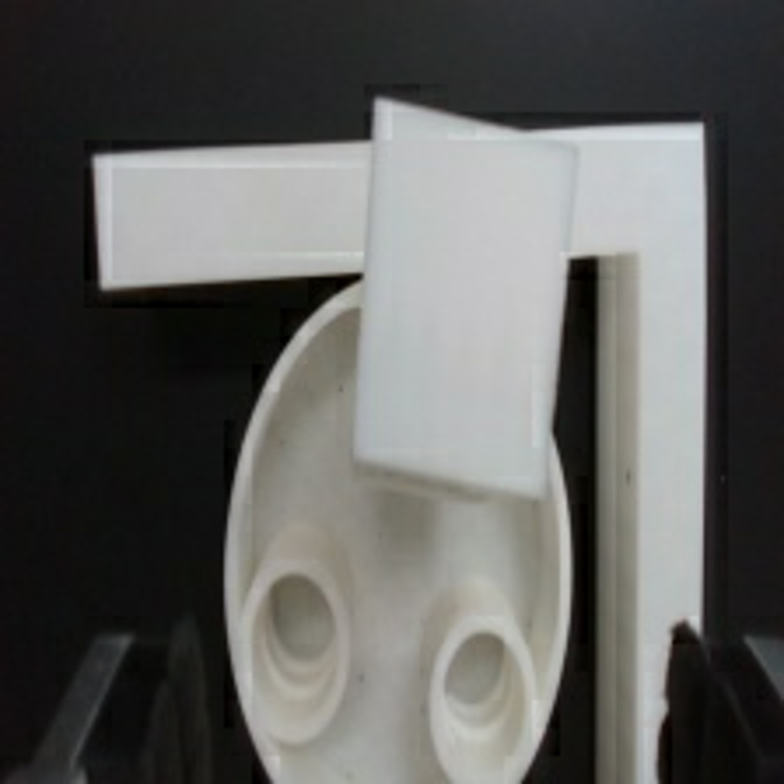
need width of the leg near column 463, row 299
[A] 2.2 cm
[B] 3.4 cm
[B] 3.4 cm

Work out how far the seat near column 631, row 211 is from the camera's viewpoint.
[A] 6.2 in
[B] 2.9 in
[A] 6.2 in

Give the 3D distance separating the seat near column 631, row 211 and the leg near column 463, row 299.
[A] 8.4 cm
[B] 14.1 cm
[A] 8.4 cm

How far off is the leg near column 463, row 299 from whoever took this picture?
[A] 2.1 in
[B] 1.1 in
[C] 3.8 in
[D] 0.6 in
[C] 3.8 in

